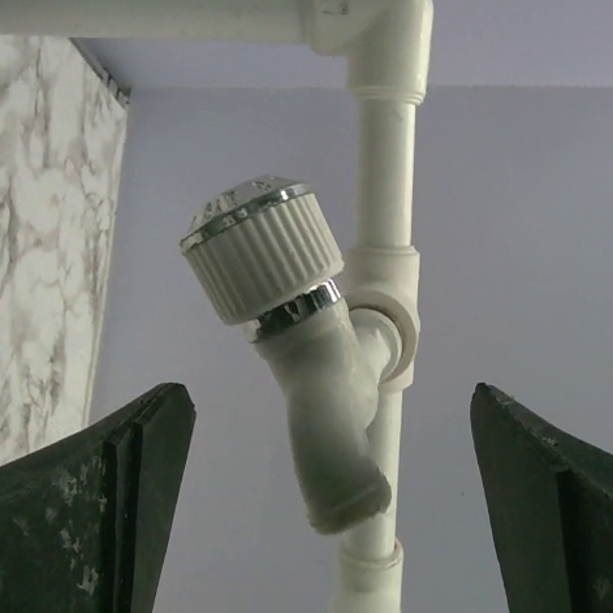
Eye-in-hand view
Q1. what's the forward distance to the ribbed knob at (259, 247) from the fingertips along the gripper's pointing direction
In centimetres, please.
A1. approximately 1.8 cm

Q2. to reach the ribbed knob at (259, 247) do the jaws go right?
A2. no

